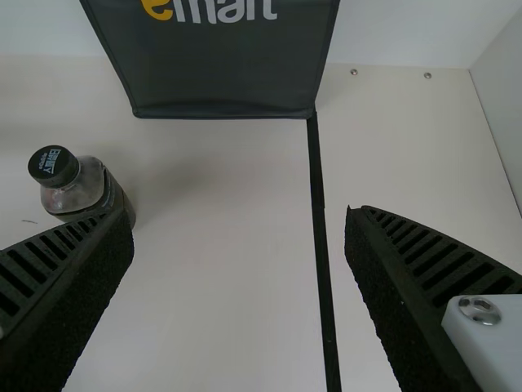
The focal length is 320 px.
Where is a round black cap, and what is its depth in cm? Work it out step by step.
Pixel: (53, 167)
Opposite edges: (38, 151), (69, 182)
Size in pixels = √((69 - 38)² + (182 - 151)²) = 44 px
Actual size ≈ 4.1 cm
Depth = focal length · actual size / size in pixels = 320 · 4.1 / 44 = 29.8 cm
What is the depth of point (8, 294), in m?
0.070
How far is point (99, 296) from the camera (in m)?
0.091
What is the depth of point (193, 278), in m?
0.421
